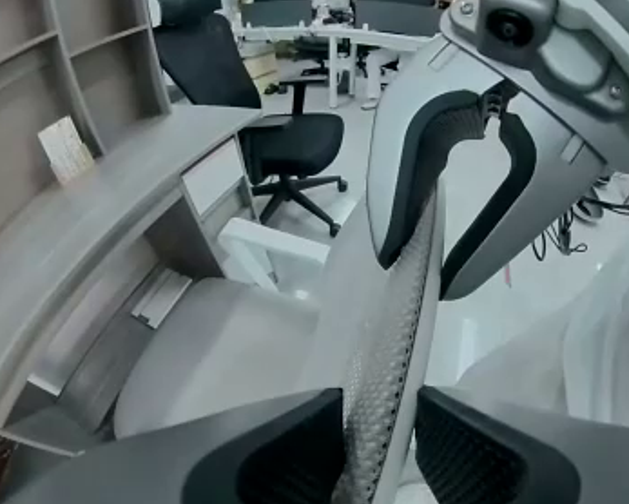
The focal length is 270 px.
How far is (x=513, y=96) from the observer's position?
82mm

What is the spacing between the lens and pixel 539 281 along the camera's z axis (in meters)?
1.018

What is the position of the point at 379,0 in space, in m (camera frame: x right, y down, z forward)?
(0.387, -1.959, 1.635)

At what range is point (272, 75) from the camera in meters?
2.854

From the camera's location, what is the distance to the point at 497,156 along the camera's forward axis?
174.2 centimetres

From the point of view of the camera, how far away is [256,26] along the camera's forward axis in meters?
2.224

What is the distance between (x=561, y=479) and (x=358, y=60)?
335.5 centimetres

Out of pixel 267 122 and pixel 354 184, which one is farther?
pixel 354 184

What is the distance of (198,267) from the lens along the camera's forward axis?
0.874 metres

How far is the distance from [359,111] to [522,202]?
2688mm

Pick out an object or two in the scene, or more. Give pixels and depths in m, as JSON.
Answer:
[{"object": "backrest", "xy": [387, 332], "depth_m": 0.101}]

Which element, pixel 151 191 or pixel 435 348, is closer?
pixel 151 191

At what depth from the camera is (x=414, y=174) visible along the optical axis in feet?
0.352

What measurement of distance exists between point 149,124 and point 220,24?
71.1 centimetres

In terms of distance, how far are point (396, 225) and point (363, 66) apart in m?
3.342

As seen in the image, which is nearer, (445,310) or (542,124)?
(542,124)

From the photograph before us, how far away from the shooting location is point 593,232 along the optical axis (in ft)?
3.769

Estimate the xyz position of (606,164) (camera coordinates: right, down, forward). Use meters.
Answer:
(0.105, -0.034, 0.062)
